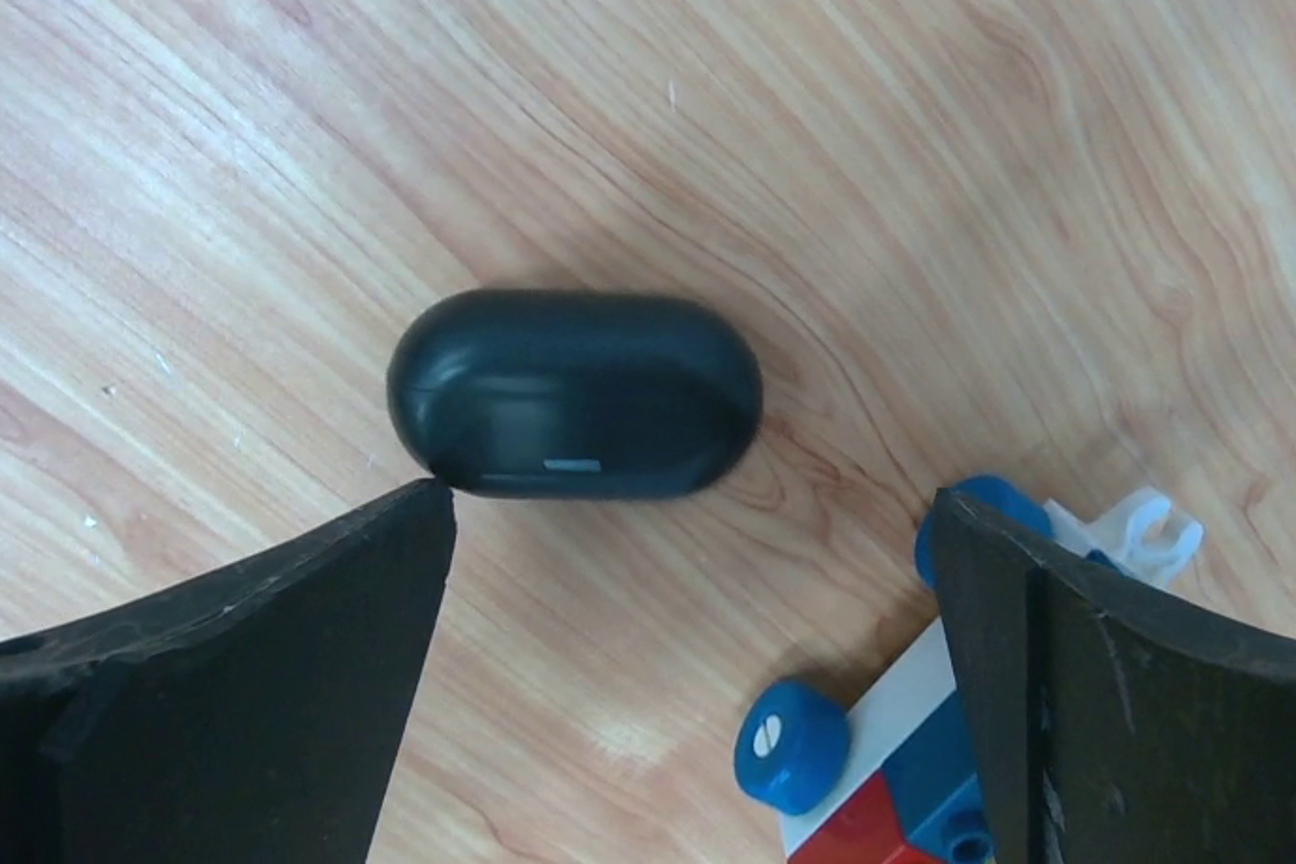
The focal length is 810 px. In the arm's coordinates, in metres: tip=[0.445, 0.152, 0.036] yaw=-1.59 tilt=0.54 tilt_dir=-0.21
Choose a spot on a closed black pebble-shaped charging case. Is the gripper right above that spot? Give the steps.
Closed black pebble-shaped charging case: pixel (575, 392)
Going straight down, the gripper lands at: (685, 497)
Error right in the image ≈ -0.018 m
Error up in the image ≈ 0.023 m
Image right, in the arm's axes = (cos(yaw), sin(yaw)) = (cos(-1.59), sin(-1.59)) = (-0.019, -1.000)
Image up, in the arm's axes = (-sin(yaw), cos(yaw)) = (1.000, -0.019)
Move = error right · image right + error up · image up = -0.018 · (-0.019, -1.000) + 0.023 · (1.000, -0.019) = (0.023, 0.018) m
Goal = tip + move = (0.445, 0.152) + (0.023, 0.018) = (0.468, 0.170) m
Distance to move = √(0.023² + 0.018²) = 0.029 m
Lined up (within 0.02 m)? 0.029 ≥ 0.02, so no
